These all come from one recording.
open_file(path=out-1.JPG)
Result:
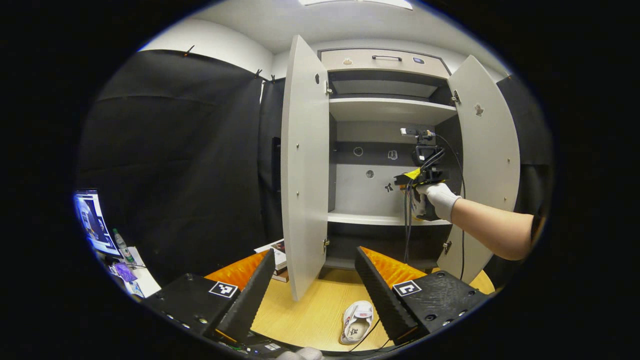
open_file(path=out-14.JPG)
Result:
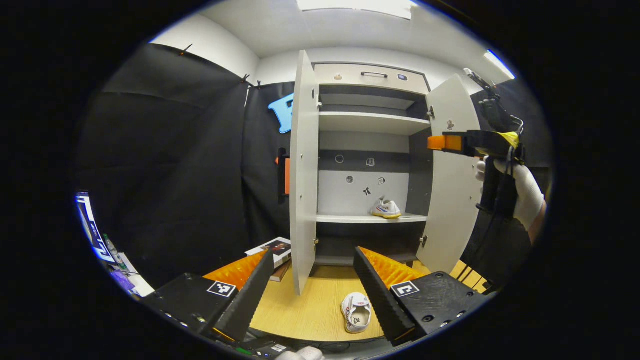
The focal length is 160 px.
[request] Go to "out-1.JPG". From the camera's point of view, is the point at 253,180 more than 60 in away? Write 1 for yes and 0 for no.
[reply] 0
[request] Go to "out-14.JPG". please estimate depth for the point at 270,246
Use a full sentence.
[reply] The point at 270,246 has a depth from the camera of 28.9 in.
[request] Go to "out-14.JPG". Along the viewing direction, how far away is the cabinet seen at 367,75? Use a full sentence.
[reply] The distance from the camera to the cabinet seen at 367,75 comes out to 19.1 in.
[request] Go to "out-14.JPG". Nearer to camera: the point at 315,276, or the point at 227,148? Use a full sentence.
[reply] Weighing the point at 315,276 against the point at 227,148 for camera distance, the nearer is the point at 315,276.
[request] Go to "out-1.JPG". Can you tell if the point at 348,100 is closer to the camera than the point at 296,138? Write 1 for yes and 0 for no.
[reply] 0
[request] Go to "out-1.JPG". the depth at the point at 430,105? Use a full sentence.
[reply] The estimated depth of the point at 430,105 from the camera is 14.0 in.
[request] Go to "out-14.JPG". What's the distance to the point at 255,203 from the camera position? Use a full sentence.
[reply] The camera is separated from the point at 255,203 by 39.8 in.
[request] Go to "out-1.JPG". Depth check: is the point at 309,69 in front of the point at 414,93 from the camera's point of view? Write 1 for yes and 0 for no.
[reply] 1
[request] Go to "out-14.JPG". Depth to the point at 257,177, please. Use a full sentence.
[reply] The depth at the point at 257,177 is 39.5 in.
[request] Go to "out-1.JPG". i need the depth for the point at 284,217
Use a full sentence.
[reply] The point at 284,217 is at a depth of 10.0 in.
